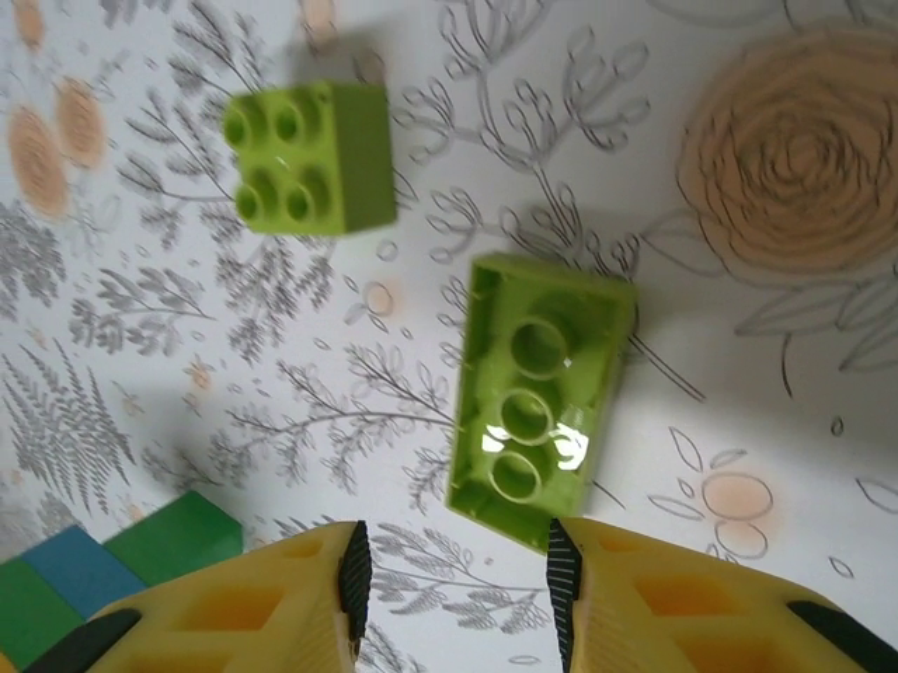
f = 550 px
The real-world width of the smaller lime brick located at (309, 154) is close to 3.6 cm.
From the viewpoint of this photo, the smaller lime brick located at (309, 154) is 11.6 cm away.
